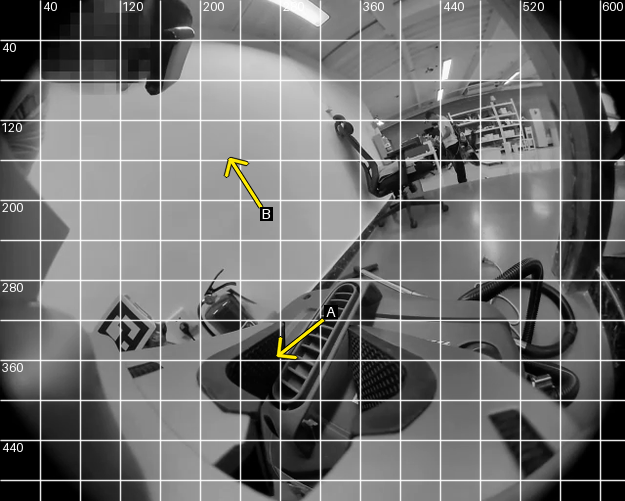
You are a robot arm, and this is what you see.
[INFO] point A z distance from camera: 9.1 centimeters.
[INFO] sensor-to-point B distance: 57.0 centimeters.
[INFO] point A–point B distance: 78.7 centimeters.
